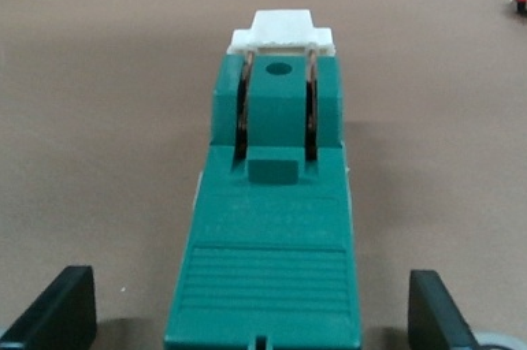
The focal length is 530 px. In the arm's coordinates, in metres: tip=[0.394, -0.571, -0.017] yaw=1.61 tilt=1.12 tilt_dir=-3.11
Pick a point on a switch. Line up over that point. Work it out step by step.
Switch: at (268, 259)
Where the gripper would land: (252, 300)
Error right in the picture ≈ 0.005 m
Error up in the picture ≈ -0.015 m (as if seen from straight overhead; perspective puts the point's pixel above the landing spot)
Picture right, in the arm's axes = (cos(yaw), sin(yaw)) = (cos(1.61), sin(1.61)) = (-0.039, 0.999)
Picture up, in the arm's axes = (-sin(yaw), cos(yaw)) = (-0.999, -0.039)
Move = error right × picture right + error up × picture up = 0.005 × (-0.039, 0.999) + (-0.015) × (-0.999, -0.039) = (0.015, 0.006) m
Target = tip + move = (0.394, -0.571) + (0.015, 0.006) = (0.409, -0.565) m
Distance to move = √(0.015² + 0.006²) = 0.016 m
Lined up before the move (within 0.02 m)? 0.016 < 0.02, so yes
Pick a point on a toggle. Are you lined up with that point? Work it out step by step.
Toggle: at (282, 29)
Where the gripper would land: (252, 300)
Error right in the picture ≈ 0.009 m
Error up in the picture ≈ 0.079 m
Picture right, in the arm's axes = (cos(yaw), sin(yaw)) = (cos(1.61), sin(1.61)) = (-0.039, 0.999)
Picture up, in the arm's axes = (-sin(yaw), cos(yaw)) = (-0.999, -0.039)
Move = error right × picture right + error up × picture up = 0.009 × (-0.039, 0.999) + 0.079 × (-0.999, -0.039) = (-0.079, 0.006) m
Target = tip + move = (0.394, -0.571) + (-0.079, 0.006) = (0.315, -0.565) m
Distance to move = √((-0.079)² + 0.006²) = 0.079 m
Lined up (within 0.02 m)? 0.079 ≥ 0.02, so no
